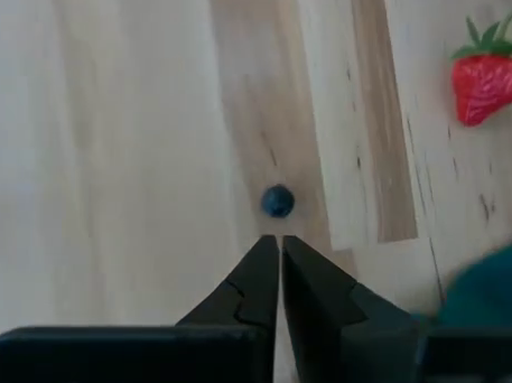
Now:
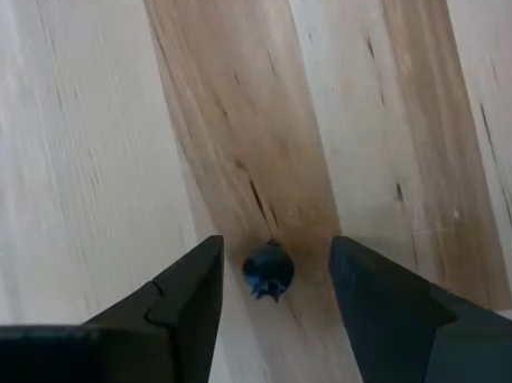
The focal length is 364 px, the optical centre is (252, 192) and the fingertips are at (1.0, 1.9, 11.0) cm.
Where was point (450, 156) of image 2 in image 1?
[389, 143]
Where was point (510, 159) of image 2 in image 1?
[421, 150]
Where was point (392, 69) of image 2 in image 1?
[360, 89]
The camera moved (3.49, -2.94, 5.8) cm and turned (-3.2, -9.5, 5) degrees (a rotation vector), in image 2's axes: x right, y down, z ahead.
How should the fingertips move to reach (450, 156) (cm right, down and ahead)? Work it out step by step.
In image 1: (389, 143)
Lens distortion: small
Corrected for the turn = (389, 143) rotated by (3.2, 9.5, -5) degrees = (459, 102)
Parallax in y = 102 - 156 = -54 px
Pixels from centre = 102 - 192 = -90 px
Depth = (focal length * move down - pixels from centre * move ahead) / parallax = (364 * (-2.94) - (-90) * 5.8) / (-54) = (-1070.16 - (-522)) / (-54) = -548.16 / (-54) = 10.2 cm
Right of the camera = (x - centre x) * depth / focal length = (450 - 252) * 10.2 / 364 = 5.5 cm
Down from the camera = (y - centre y) * depth / focal length = (156 - 192) * 10.2 / 364 = -1.0 cm
Offset = (right, down, depth) - fingertips = (5.5, -1.0, 10.2) - (1.0, 1.9, 11.0) = (4.5, -2.9, -0.8) cm
If I closed now, would that point be between the fingertips? no
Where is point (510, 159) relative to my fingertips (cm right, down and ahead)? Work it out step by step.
In image 1: (421, 150)
Lens distortion: small
Corrected for the turn = (421, 150) rotated by (3.2, 9.5, -5) degrees = (497, 105)
Parallax in y = 105 - 159 = -54 px
Pixels from centre = 105 - 192 = -87 px
Depth = (focal length * move down - pixels from centre * move ahead) / parallax = (364 * (-2.94) - (-87) * 5.8) / (-54) = (-1070.16 - (-504.6)) / (-54) = -565.56 / (-54) = 10.5 cm
Right of the camera = (x - centre x) * depth / focal length = (510 - 252) * 10.5 / 364 = 7.4 cm
Down from the camera = (y - centre y) * depth / focal length = (159 - 192) * 10.5 / 364 = -1.0 cm
Offset = (right, down, depth) - fingertips = (7.4, -1.0, 10.5) - (1.0, 1.9, 11.0) = (6.4, -2.9, -0.5) cm
If I closed now, would that point be between the fingertips? no
